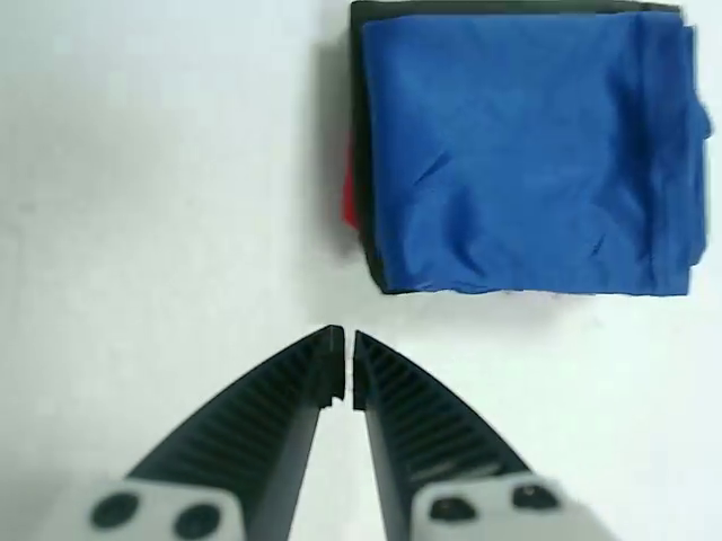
Which is closer to where the photo was taken from, the point at (626, 466) or the point at (421, 194)? Use a full sentence. When the point at (626, 466) and the point at (421, 194) are compared by distance to the camera, the closer is the point at (421, 194).
Distance of the blue shirt near (525, 148) from the lens? (Unit: cm) Use a full sentence. The blue shirt near (525, 148) lies at roughly 24.4 cm from the camera.
Do you think the point at (159, 25) or the point at (492, 88) is closer to the camera? Use a full sentence. Of the point at (159, 25) and the point at (492, 88), nearest the camera position is the point at (492, 88).
Which one is more in the foreground, the point at (235, 515) or the point at (351, 296)? Use a full sentence. Measured from the camera, the closer of the point at (235, 515) and the point at (351, 296) is the point at (235, 515).
Quick one: depth of the point at (674, 68)? (Unit: cm) Use a full sentence. The point at (674, 68) lies at roughly 24.2 cm from the camera.
Please give distance of the blue shirt near (525, 148) from the point at (159, 25). (Unit: cm) Use a full sentence. The point at (159, 25) lies at a distance from the blue shirt near (525, 148) of about 20.6 cm.
